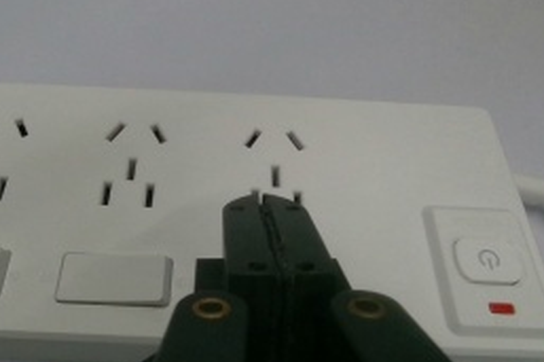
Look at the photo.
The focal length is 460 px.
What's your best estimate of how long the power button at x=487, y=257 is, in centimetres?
1.8 cm
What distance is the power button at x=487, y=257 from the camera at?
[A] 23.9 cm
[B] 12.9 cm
[B] 12.9 cm
